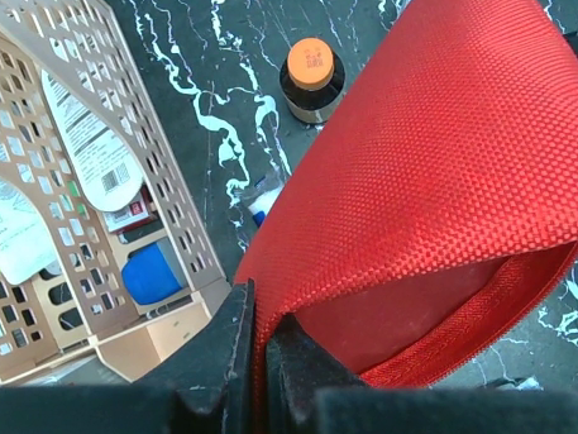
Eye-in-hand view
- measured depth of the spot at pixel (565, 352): 0.39 m
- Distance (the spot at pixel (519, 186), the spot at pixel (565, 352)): 0.36 m
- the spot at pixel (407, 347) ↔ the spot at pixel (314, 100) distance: 0.21 m
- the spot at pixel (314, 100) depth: 0.34 m
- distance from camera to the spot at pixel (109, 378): 0.34 m
